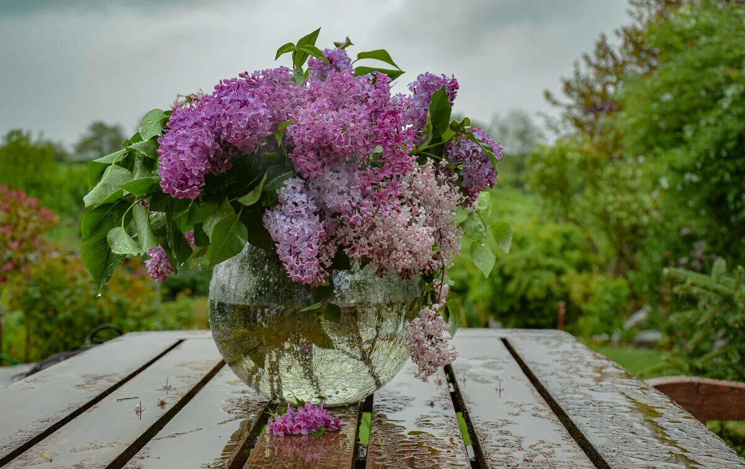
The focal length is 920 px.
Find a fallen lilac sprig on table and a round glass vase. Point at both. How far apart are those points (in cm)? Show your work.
Fallen lilac sprig on table: pixel (303, 420), depth ≈ 101.4 cm
Round glass vase: pixel (309, 335), depth ≈ 99.9 cm
Difference in the image plane ≈ 9.7 cm
Depth difference = 101.4 - 99.9 = 1.5 cm
Total distance = √(difference in the image plane² + depth difference²) = √(9.7² + 1.5²) = 9.8 cm
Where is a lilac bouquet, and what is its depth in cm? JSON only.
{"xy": [305, 182], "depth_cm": 93.9}
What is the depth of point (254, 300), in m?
1.008
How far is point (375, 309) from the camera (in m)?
1.010
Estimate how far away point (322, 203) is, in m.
0.929
